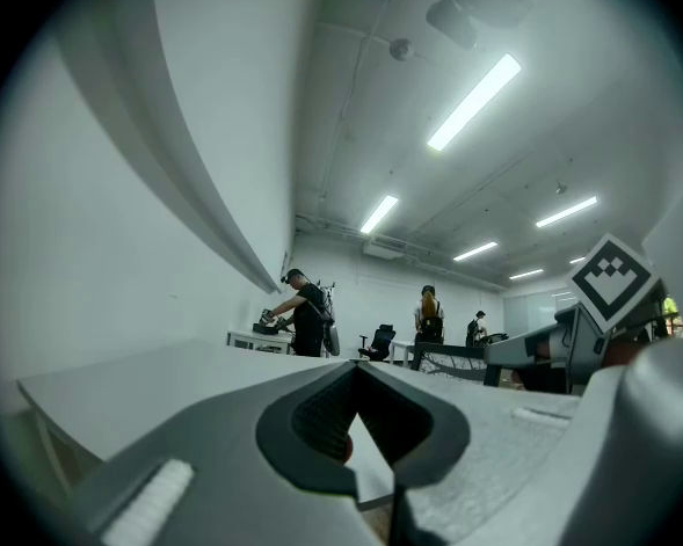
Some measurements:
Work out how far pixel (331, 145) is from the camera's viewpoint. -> about 211.4 centimetres
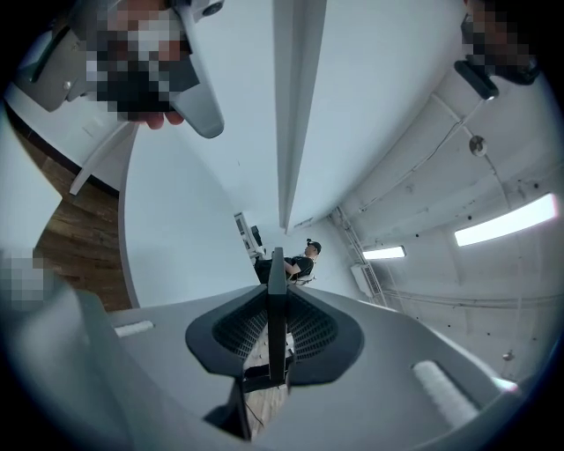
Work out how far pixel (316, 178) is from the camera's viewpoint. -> about 149.8 centimetres
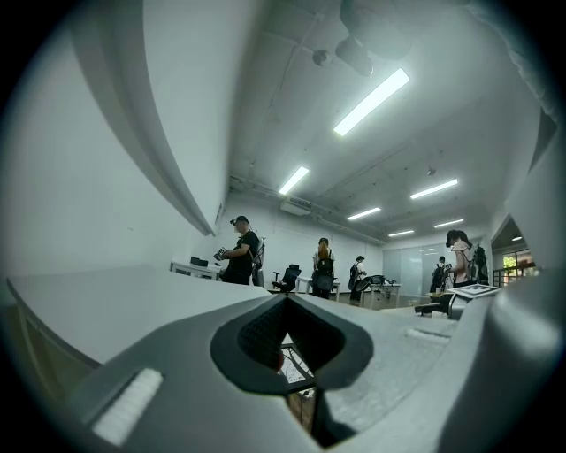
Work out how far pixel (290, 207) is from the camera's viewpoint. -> about 444.6 centimetres
